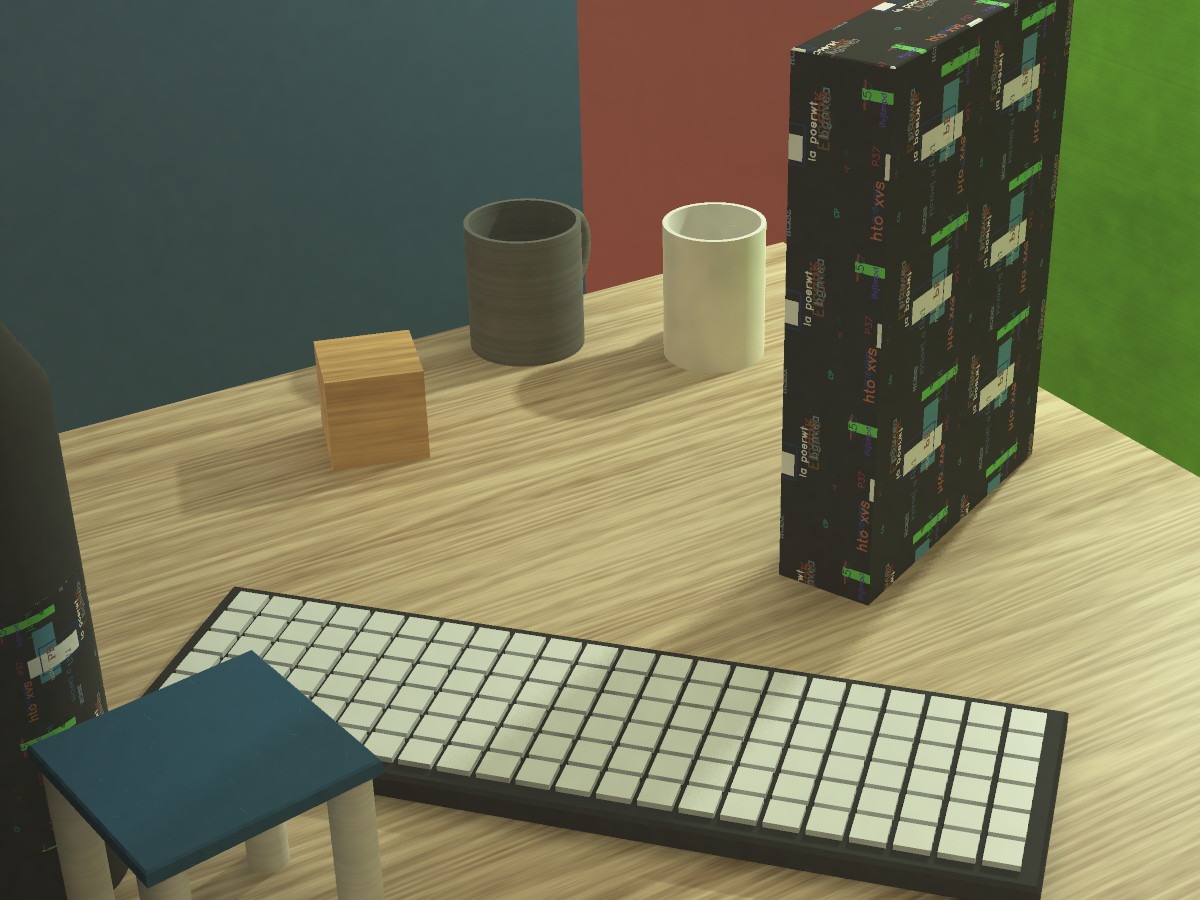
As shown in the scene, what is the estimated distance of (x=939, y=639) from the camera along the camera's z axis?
100.8 cm

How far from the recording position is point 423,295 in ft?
5.605

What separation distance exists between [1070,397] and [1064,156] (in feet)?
0.674

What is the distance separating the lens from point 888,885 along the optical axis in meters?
0.844

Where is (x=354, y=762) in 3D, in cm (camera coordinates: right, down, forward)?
(-9.5, 12.1, 76.4)

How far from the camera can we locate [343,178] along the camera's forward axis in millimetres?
1622

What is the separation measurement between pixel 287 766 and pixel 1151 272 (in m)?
0.977

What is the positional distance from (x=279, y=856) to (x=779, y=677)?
254 millimetres

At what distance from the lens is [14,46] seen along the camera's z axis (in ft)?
4.725

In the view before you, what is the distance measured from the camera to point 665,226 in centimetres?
125.8

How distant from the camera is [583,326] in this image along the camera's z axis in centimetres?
131.6

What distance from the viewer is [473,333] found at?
1307mm

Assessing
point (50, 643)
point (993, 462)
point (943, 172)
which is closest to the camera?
point (50, 643)

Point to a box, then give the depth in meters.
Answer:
[914,275], 0.972 meters

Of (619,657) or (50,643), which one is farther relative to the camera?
(619,657)

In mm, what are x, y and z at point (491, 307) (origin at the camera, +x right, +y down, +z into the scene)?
(-70, -92, 1280)

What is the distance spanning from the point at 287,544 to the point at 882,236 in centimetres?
38.5

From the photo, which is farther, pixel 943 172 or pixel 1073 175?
pixel 1073 175

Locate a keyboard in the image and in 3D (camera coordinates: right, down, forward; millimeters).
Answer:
[669,744], at (32, 136, 909)
